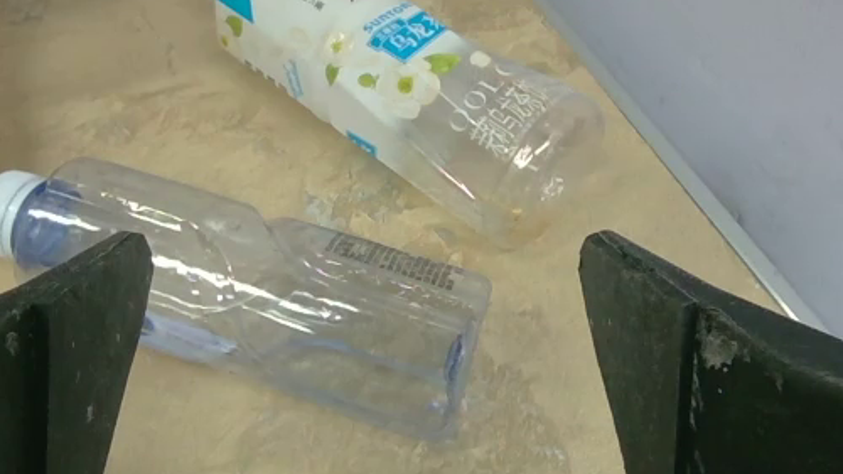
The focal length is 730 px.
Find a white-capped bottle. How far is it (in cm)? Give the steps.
Position in the image: (474, 125)
Edges: (345, 135), (424, 11)
Apparent size = √((424 - 345)² + (135 - 11)²) = 147 px
True size ≈ 5.9 cm
Distance = focal length × true size / apparent size = 730 × 5.9 / 147 = 29.3 cm
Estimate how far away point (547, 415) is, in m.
0.250
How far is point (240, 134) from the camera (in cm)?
33.3
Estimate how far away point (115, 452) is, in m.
0.239
